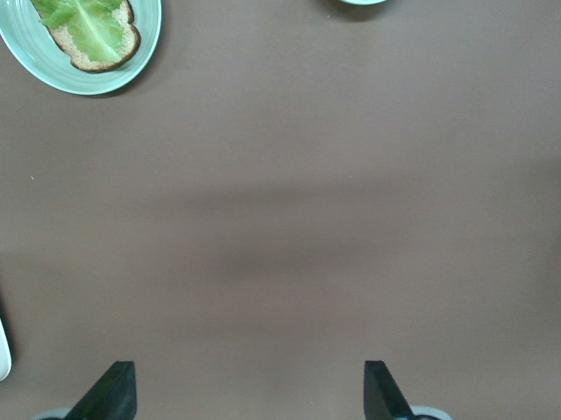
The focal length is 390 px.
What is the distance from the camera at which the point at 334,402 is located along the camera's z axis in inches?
24.41

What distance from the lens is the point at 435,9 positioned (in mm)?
473

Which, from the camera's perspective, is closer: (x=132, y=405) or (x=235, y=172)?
(x=132, y=405)

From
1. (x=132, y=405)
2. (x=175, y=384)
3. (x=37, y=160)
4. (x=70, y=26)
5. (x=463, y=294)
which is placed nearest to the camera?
(x=132, y=405)

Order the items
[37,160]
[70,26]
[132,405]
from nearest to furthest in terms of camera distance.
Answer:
[132,405], [70,26], [37,160]

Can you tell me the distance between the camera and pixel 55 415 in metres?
0.632

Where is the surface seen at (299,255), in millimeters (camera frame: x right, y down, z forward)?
(26, 65, 554)

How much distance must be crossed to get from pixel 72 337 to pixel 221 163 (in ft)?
1.204

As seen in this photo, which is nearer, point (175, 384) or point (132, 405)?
point (132, 405)

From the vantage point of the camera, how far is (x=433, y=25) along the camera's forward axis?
47.8cm

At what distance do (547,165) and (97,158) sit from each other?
0.603m

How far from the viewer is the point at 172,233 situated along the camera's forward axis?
1.796 feet

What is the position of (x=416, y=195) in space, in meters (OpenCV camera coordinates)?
(0.185, -0.020, 0.532)

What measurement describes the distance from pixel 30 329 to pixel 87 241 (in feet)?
0.606

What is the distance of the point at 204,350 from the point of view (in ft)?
1.958

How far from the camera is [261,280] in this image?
0.565 metres

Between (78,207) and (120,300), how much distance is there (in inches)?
5.94

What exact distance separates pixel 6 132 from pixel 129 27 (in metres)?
0.224

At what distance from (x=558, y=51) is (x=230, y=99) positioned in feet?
1.341

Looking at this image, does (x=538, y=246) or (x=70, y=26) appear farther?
(x=538, y=246)

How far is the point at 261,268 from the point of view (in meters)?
0.560

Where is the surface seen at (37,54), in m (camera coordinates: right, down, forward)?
(-0.298, -0.191, 0.475)

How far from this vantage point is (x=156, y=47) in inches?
19.11
